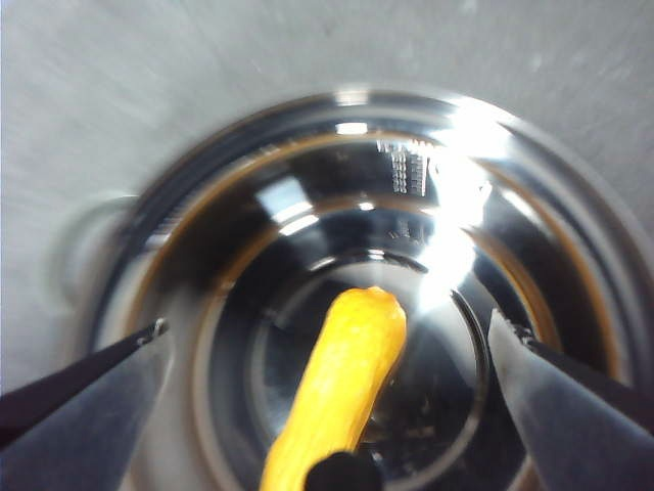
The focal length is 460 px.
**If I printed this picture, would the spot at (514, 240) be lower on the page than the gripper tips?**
No.

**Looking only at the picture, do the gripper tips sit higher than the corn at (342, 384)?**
Yes.

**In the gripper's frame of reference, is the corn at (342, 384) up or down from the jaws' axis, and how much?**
0.063 meters down.

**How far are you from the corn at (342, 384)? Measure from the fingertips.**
Roughly 0.085 meters.

